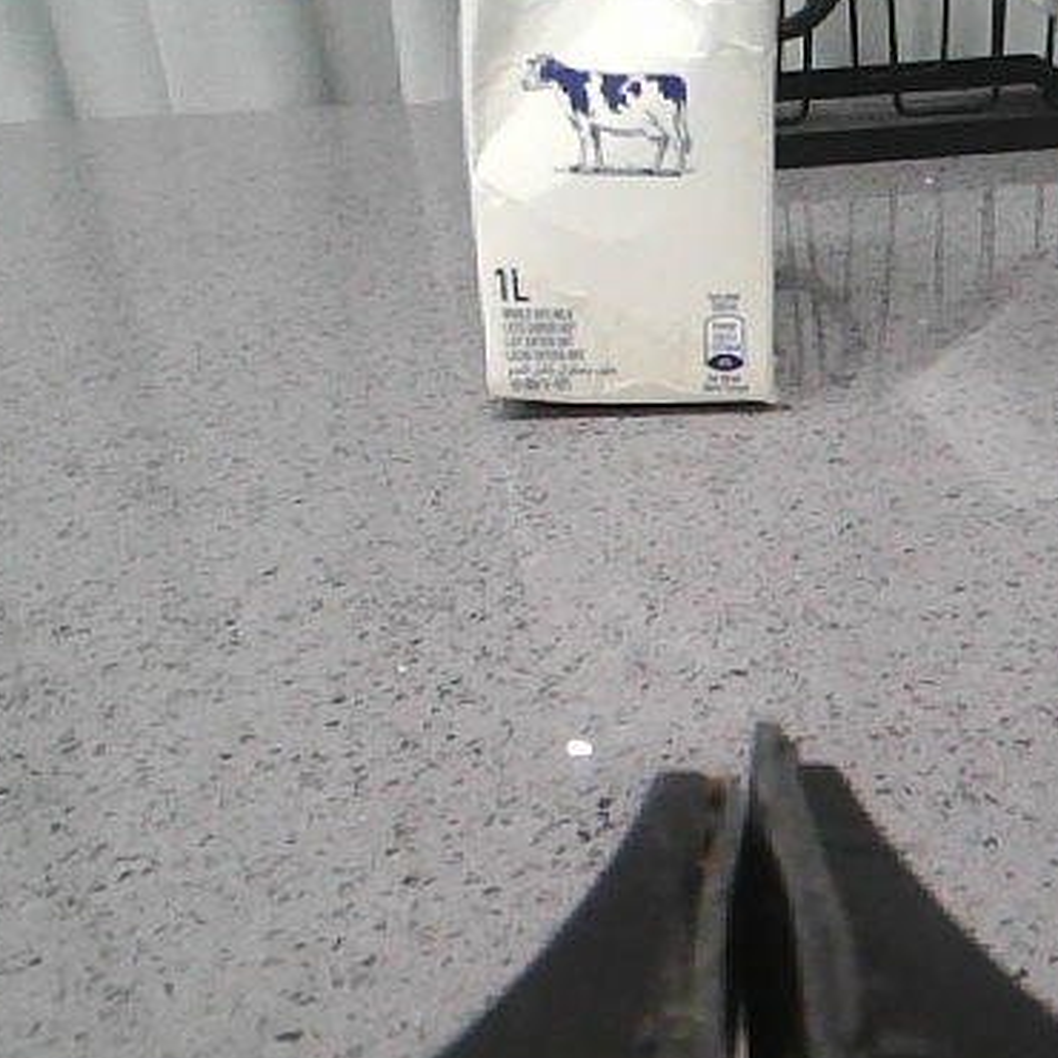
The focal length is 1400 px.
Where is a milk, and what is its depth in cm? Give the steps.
Pixel: (616, 35)
Edge pixels: (467, 158), (770, 158)
Size in pixels = 770 - 467 = 303 px
Actual size ≈ 7.1 cm
Depth = focal length · actual size / size in pixels = 1400 · 7.1 / 303 = 32.8 cm
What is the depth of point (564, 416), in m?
0.366
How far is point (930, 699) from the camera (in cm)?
24.7
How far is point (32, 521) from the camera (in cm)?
32.6
